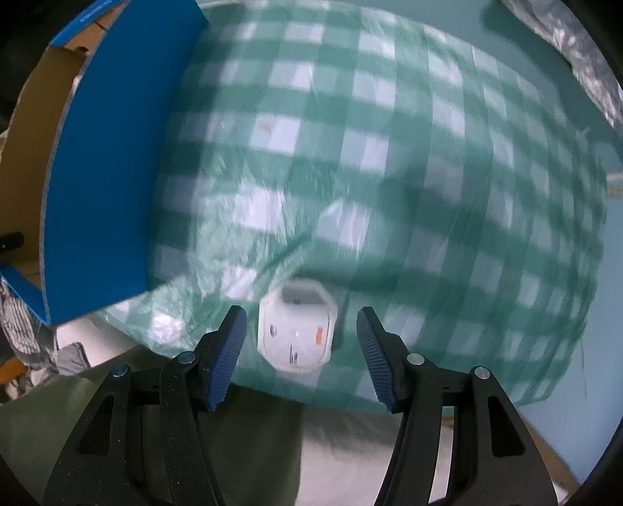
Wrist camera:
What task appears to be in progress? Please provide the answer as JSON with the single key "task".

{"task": "positioning the gripper to pick up a small white object"}

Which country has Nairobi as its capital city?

Nairobi is the capital city of Kenya.

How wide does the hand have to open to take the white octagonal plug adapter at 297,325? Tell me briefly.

The white octagonal plug adapter at 297,325 measures 5.4 cm across.

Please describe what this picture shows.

The picture shows a black two-fingered gripper over a surface with a green and white checked covering, with a small white object between its fingers and a blue-sided cardboard box to the left.

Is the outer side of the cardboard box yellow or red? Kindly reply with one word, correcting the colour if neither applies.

Blue

